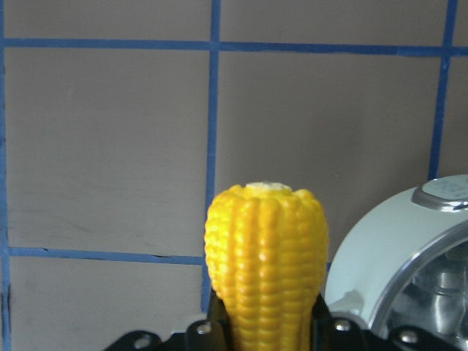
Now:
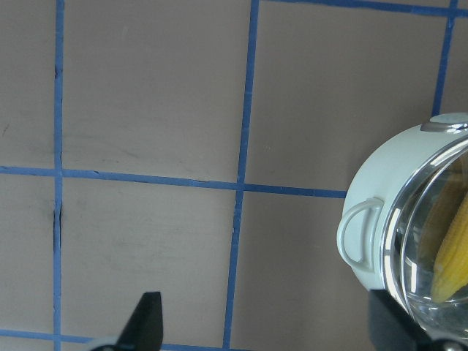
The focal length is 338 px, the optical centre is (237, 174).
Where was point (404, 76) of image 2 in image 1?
[393, 127]
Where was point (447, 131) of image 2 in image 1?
[443, 209]
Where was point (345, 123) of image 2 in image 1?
[326, 185]
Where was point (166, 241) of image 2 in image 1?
[126, 326]
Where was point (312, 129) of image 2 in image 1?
hidden
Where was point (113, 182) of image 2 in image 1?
[64, 260]
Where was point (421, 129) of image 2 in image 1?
[413, 199]
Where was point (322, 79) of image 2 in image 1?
[295, 135]
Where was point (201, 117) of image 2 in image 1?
[159, 184]
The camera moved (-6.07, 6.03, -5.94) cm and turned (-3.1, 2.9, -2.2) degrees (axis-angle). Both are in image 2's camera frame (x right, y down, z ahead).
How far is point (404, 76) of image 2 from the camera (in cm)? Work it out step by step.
Same point in image 1: (393, 127)
Lens distortion: small
With the camera's turn undone = (393, 127) rotated by (3.1, -2.9, 2.2) degrees = (376, 115)
Parallax in y = 115 - 76 = 39 px
Pixels from centre = 115 - 174 = -59 px
Depth = (focal length * move down - pixels from centre * move ahead) / parallax = (338 * 6.03 - (-59) * (-5.94)) / 39 = (2038.14 - 350.46) / 39 = 1687.68 / 39 = 43.3 cm
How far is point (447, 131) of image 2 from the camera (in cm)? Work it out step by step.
Same point in image 1: (443, 209)
Lens distortion: small
With the camera's turn undone = (443, 209) rotated by (3.1, -2.9, 2.2) degrees = (418, 197)
Parallax in y = 197 - 131 = 66 px
Pixels from centre = 197 - 174 = 23 px
Depth = (focal length * move down - pixels from centre * move ahead) / parallax = (338 * 6.03 - 23 * (-5.94)) / 66 = (2038.14 - (-136.62)) / 66 = 2174.76 / 66 = 33.0 cm
